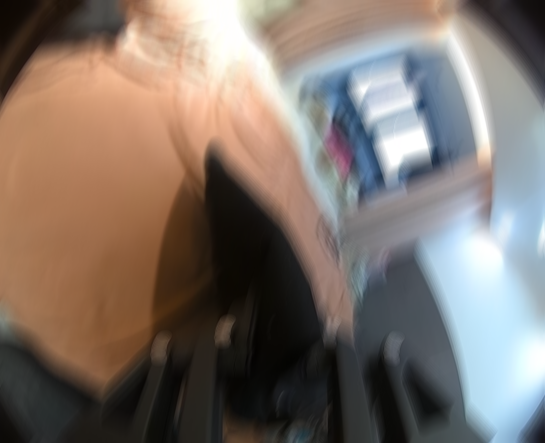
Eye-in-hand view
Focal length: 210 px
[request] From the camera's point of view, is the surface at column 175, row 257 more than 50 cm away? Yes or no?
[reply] no
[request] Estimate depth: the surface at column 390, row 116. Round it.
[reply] 196 cm
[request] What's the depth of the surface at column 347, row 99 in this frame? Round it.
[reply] 196 cm
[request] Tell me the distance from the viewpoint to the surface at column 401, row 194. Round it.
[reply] 159 cm
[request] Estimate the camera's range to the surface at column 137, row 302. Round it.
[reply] 16 cm
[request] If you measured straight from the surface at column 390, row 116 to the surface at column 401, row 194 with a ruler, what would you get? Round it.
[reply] 120 cm
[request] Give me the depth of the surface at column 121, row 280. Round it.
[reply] 15 cm
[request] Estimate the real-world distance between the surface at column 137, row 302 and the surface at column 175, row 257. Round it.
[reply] 8 cm
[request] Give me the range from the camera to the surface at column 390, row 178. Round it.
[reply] 244 cm
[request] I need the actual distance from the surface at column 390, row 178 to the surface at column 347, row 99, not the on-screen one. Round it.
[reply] 120 cm
